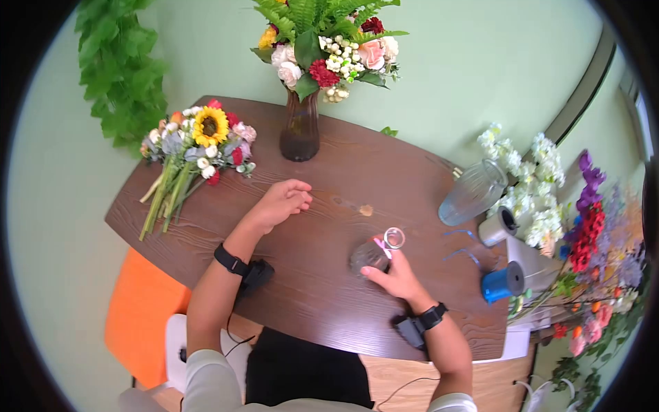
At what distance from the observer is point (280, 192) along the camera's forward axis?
35.9 cm

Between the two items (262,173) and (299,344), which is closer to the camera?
(299,344)

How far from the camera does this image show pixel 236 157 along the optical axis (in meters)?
0.440

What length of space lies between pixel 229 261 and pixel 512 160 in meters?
0.711

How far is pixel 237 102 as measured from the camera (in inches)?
27.43

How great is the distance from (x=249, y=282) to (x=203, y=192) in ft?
0.825

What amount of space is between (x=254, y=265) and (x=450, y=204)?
17.81 inches

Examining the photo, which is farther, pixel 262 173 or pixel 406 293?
pixel 262 173

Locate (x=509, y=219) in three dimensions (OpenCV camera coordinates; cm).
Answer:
(47.8, 3.5, 41.3)

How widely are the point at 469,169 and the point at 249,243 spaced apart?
45.5 centimetres

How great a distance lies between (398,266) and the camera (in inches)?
13.53

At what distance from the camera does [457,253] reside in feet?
1.442

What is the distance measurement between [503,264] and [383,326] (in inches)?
16.60

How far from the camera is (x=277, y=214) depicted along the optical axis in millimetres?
336

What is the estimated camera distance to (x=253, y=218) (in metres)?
0.321

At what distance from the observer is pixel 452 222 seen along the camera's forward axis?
47.7 centimetres

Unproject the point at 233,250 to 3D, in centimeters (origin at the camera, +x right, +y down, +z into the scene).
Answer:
(-15.4, 7.1, 31.1)

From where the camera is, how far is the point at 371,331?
34.3cm

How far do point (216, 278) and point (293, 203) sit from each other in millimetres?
177

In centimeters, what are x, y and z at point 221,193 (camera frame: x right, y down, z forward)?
(-24.7, -2.9, 44.4)
